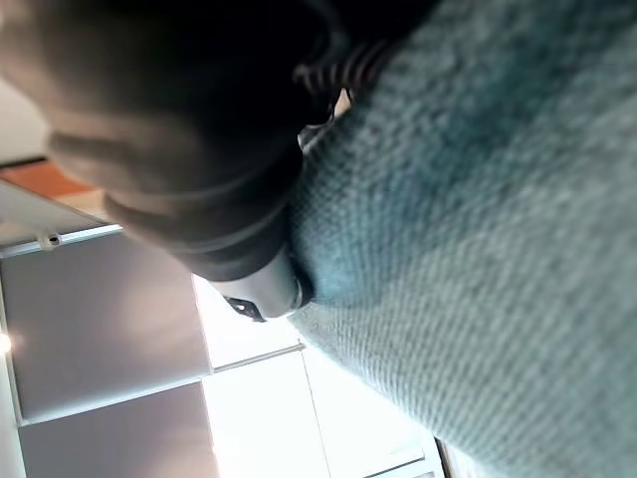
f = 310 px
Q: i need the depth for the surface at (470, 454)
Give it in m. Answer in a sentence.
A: The surface at (470, 454) sits 0.081 meters from the camera.
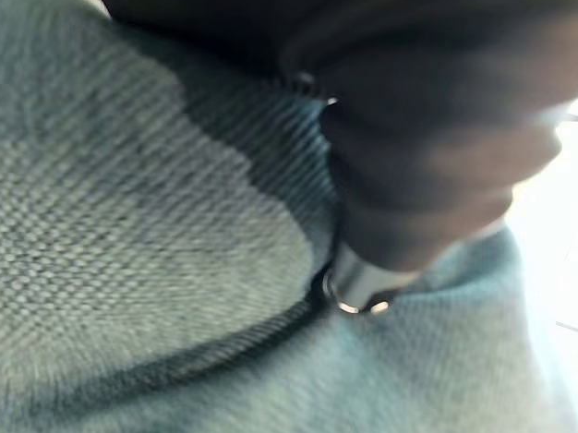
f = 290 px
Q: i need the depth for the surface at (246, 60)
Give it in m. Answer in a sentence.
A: The surface at (246, 60) sits 0.075 meters from the camera.
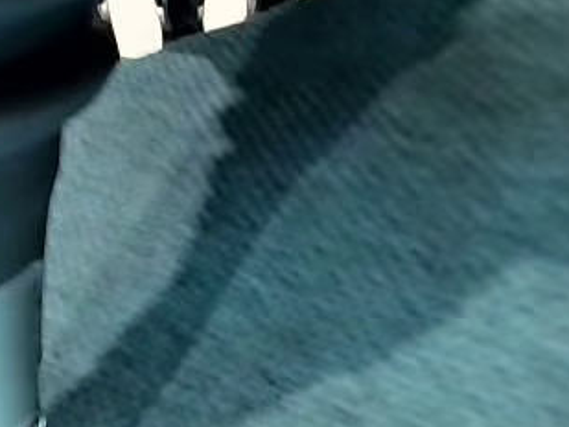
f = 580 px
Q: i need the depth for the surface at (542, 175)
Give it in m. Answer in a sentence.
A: The surface at (542, 175) sits 0.096 meters from the camera.
